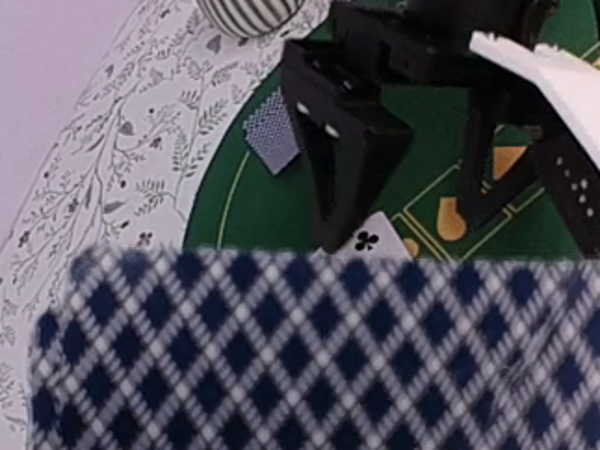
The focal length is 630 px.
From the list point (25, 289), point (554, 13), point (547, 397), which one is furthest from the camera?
point (25, 289)

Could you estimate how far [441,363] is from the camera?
0.149 feet

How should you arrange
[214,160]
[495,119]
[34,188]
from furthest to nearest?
[34,188], [214,160], [495,119]

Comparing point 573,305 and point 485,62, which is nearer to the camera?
point 573,305

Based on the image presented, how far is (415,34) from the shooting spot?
0.211 meters

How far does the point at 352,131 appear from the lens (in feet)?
0.683

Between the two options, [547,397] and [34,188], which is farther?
[34,188]

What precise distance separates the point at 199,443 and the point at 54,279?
0.541 m

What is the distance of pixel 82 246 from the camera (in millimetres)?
544

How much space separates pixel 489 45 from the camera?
20.6 centimetres

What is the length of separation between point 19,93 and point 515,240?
0.551 m

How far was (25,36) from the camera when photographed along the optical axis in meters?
0.645

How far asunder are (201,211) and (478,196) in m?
0.237

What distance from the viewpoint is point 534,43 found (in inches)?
8.71

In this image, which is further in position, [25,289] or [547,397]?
[25,289]

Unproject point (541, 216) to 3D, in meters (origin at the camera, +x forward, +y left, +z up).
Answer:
(0.327, -0.131, 0.006)

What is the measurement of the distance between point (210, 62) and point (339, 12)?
0.376m

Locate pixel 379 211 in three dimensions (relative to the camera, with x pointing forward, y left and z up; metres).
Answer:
(0.387, -0.049, 0.009)

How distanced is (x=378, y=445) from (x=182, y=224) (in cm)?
44.7

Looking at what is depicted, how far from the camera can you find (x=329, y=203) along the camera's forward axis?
0.245 metres

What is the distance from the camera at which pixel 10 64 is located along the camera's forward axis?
633 millimetres

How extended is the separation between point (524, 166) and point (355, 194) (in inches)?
3.71

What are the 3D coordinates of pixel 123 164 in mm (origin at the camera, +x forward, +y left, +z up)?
(572, 163, 57)
